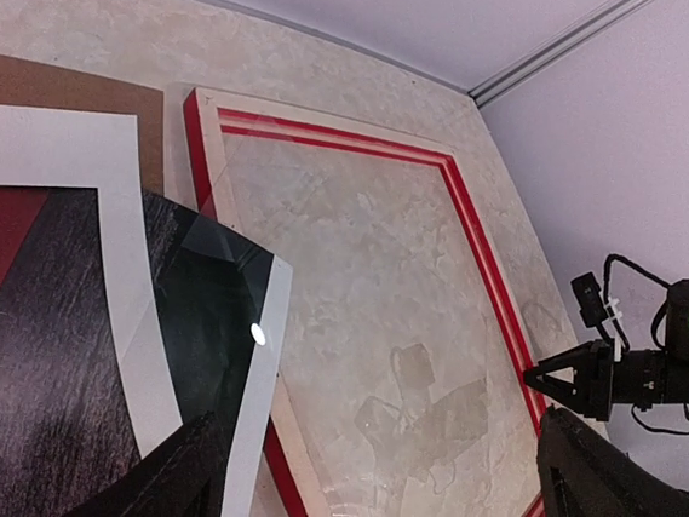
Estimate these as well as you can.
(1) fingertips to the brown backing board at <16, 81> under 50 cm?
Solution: yes
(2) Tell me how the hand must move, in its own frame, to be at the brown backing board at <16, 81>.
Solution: 20.8 cm to the left, then 8.5 cm up, then 13.5 cm forward
